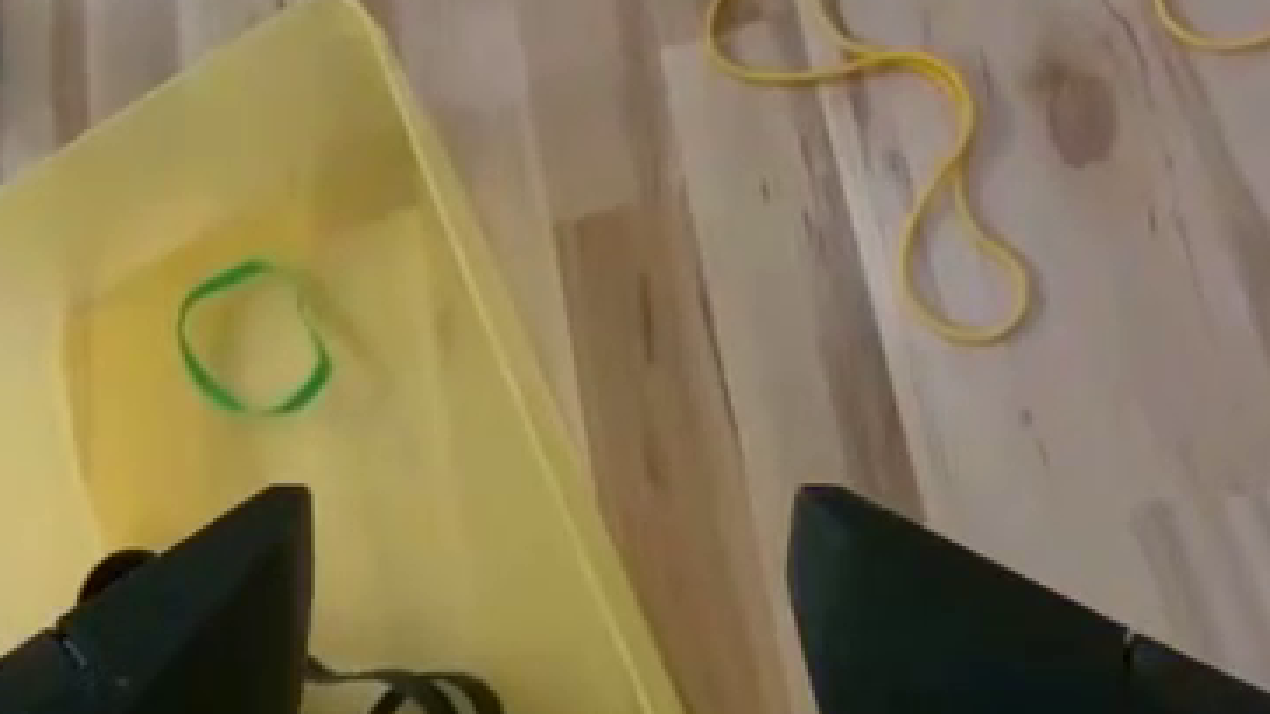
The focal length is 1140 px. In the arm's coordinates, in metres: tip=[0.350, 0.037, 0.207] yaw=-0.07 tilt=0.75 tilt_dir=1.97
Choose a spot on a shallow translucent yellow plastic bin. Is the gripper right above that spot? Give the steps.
Shallow translucent yellow plastic bin: at (274, 162)
Going straight down, the gripper lands at: (830, 651)
Offset right in the image ≈ -0.169 m
Offset up in the image ≈ 0.167 m
Image right, in the arm's axes = (cos(yaw), sin(yaw)) = (cos(-0.07), sin(-0.07)) = (0.998, -0.070)
Image up, in the arm's axes = (-sin(yaw), cos(yaw)) = (0.070, 0.998)
Move = offset right · image right + offset up · image up = -0.169 · (0.998, -0.070) + 0.167 · (0.070, 0.998) = (-0.157, 0.178) m
New position = tip + move = (0.350, 0.037) + (-0.157, 0.178) = (0.193, 0.215) m
Distance to move = √((-0.157)² + 0.178²) = 0.237 m
Lined up (within 0.02 m)? 0.237 ≥ 0.02, so no
